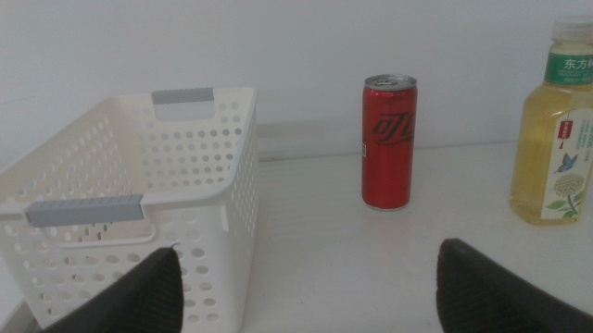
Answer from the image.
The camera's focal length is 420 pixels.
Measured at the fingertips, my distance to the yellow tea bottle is 37cm.
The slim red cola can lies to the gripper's right.
